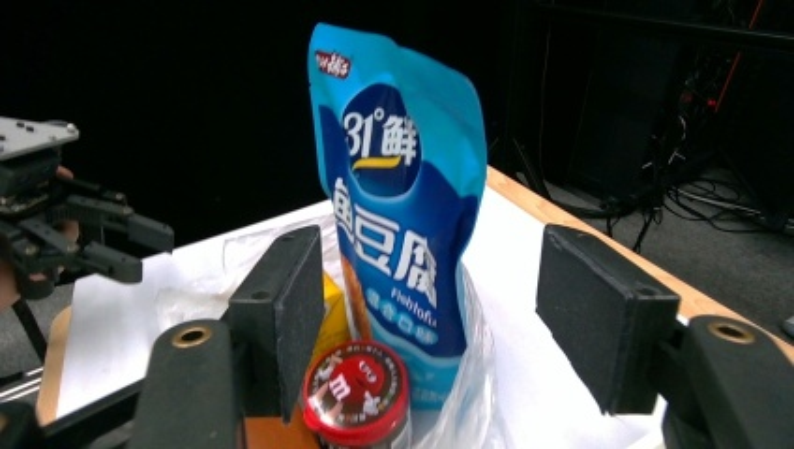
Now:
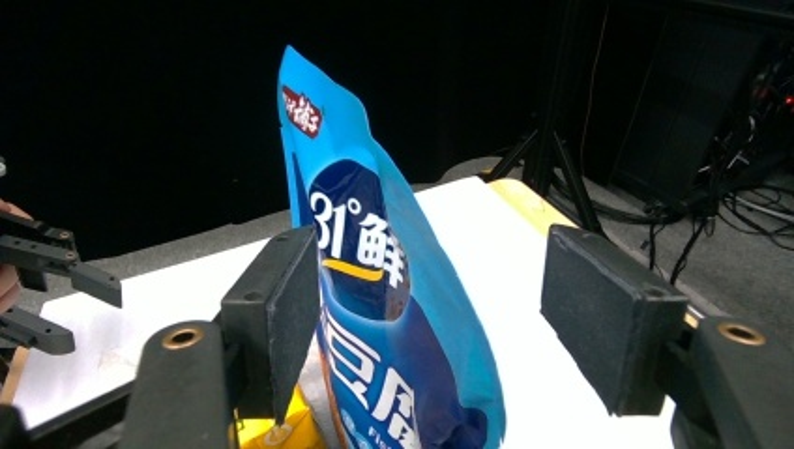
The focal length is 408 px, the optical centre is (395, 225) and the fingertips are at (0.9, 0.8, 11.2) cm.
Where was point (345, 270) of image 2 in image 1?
[372, 164]
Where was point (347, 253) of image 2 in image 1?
[374, 150]
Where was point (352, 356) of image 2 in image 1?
[377, 235]
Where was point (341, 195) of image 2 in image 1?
[370, 108]
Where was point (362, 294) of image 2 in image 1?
[388, 178]
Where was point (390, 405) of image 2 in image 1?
[408, 263]
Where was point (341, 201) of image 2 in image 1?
[370, 112]
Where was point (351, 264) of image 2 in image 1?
[376, 158]
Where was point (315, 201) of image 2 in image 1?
[348, 120]
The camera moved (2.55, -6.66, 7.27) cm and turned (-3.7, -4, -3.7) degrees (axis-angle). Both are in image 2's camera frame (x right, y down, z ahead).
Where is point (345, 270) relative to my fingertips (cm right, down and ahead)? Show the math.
Match in image 1: (372, 164)
Lens distortion: small
Without the rotation = (372, 164) rotated by (3.7, 4, 3.7) degrees = (405, 136)
Parallax in y = 136 - 270 = -134 px
Pixels from centre = 136 - 225 = -89 px
Depth = (focal length * move down - pixels from centre * move ahead) / parallax = (408 * (-6.66) - (-89) * 7.27) / (-134) = (-2717.28 - (-647.03)) / (-134) = -2070.25 / (-134) = 15.4 cm
Right of the camera = (x - centre x) * depth / focal length = (345 - 395) * 15.4 / 408 = -1.9 cm
Down from the camera = (y - centre y) * depth / focal length = (270 - 225) * 15.4 / 408 = 1.7 cm
From the fingertips = (right, down, depth) - fingertips = (-1.9, 1.7, 15.4) - (0.9, 0.8, 11.2) = (-2.8, 0.9, 4.2) cm
If I closed now, would that point be between the fingertips? no
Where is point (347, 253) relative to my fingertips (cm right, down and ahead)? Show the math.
Match in image 1: (374, 150)
Lens distortion: small
Without the rotation = (374, 150) rotated by (3.7, 4, 3.7) degrees = (408, 122)
Parallax in y = 122 - 253 = -131 px
Pixels from centre = 122 - 225 = -103 px
Depth = (focal length * move down - pixels from centre * move ahead) / parallax = (408 * (-6.66) - (-103) * 7.27) / (-131) = (-2717.28 - (-748.81)) / (-131) = -1968.47 / (-131) = 15.0 cm
Right of the camera = (x - centre x) * depth / focal length = (347 - 395) * 15.0 / 408 = -1.8 cm
Down from the camera = (y - centre y) * depth / focal length = (253 - 225) * 15.0 / 408 = 1.0 cm
From the fingertips = (right, down, depth) - fingertips = (-1.8, 1.0, 15.0) - (0.9, 0.8, 11.2) = (-2.7, 0.2, 3.8) cm
If I closed now, would that point be between the fingertips? no
